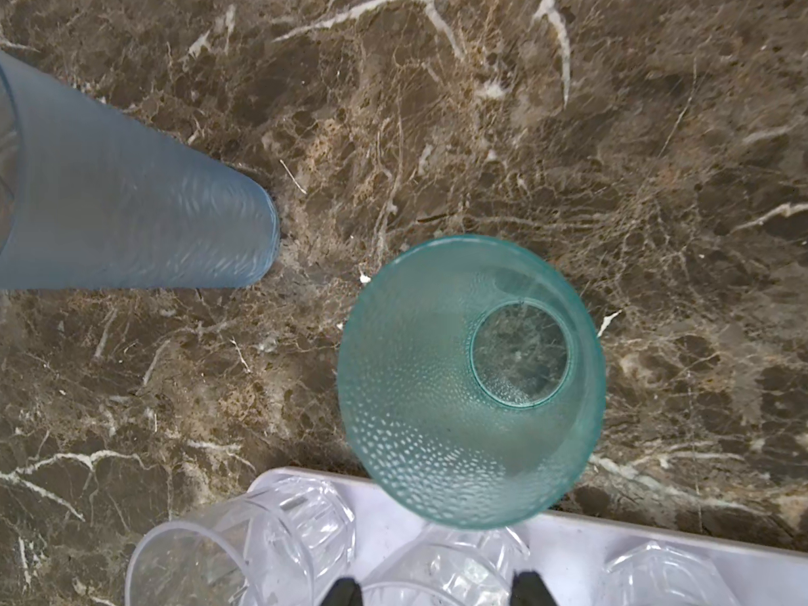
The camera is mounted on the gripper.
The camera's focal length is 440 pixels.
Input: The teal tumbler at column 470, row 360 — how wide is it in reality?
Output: About 7.9 centimetres, judging by the image.
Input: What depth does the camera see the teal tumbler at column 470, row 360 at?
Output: That's 24.0 centimetres.
